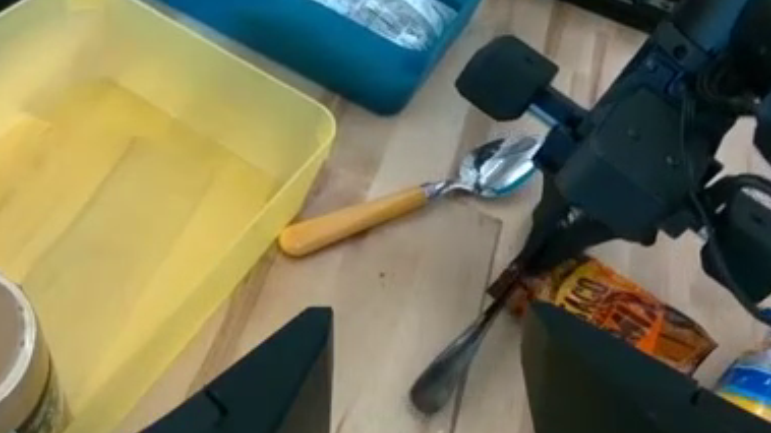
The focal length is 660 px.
Question: Is the pixel column number of the yellow bin @ <17, 210> lower than that of the image's centre column?
A. no
B. yes
Answer: B.

Question: In a 1x2 grid whose cells are indexed by increasing x, which cell contains the yellow bin @ <17, 210>, column 0 or column 1?
A. column 0
B. column 1
Answer: A.

